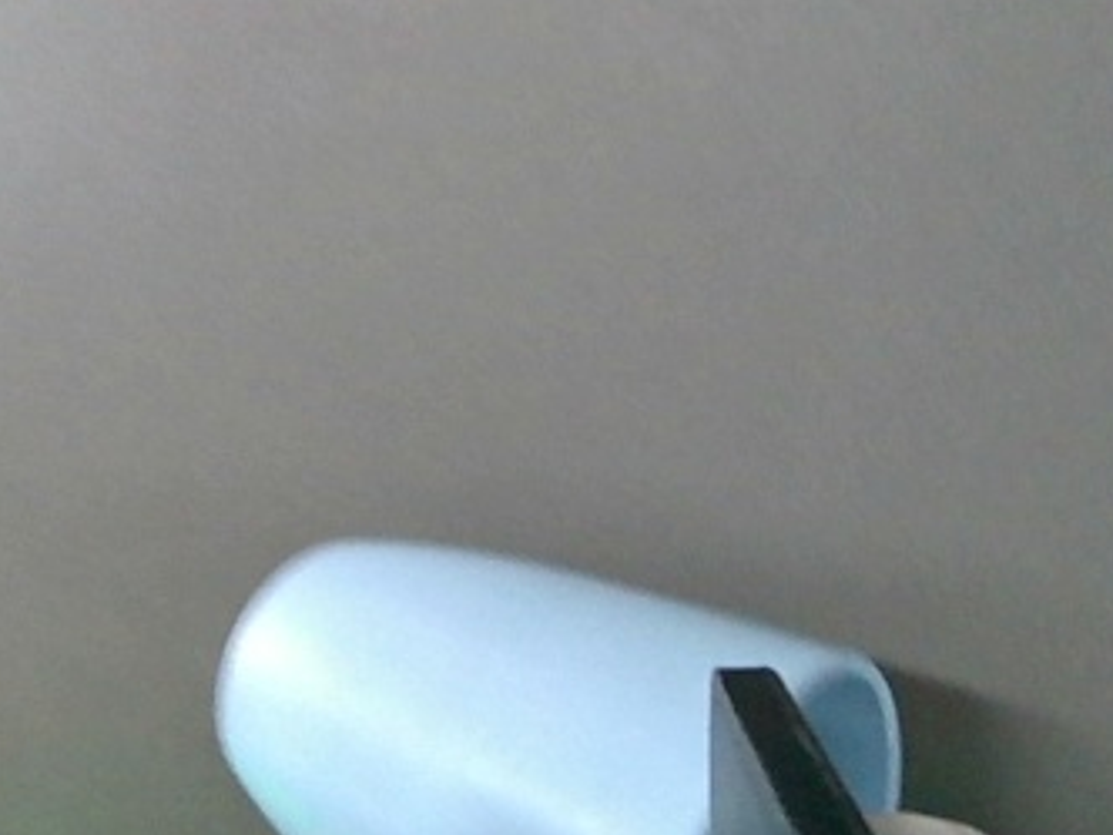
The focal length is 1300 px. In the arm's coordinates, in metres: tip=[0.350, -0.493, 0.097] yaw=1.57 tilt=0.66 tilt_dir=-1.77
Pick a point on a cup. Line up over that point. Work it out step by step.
Cup: pixel (477, 789)
Going straight down, the gripper lands at: (506, 685)
Gap right in the picture ~ 0.002 m
Gap up in the picture ~ -0.013 m
Picture right, in the arm's axes = (cos(yaw), sin(yaw)) = (cos(1.57), sin(1.57)) = (0.001, 1.000)
Picture up, in the arm's axes = (-sin(yaw), cos(yaw)) = (-1.000, 0.001)
Move = gap right * picture right + gap up * picture up = 0.002 * (0.001, 1.000) + (-0.013) * (-1.000, 0.001) = (0.013, 0.002) m
Goal = tip + move = (0.350, -0.493) + (0.013, 0.002) = (0.363, -0.491) m
Length of the move = sqrt(0.013**2 + 0.002**2) = 0.013 m
Lined up already (within 0.02 m)? 0.013 < 0.02, so yes
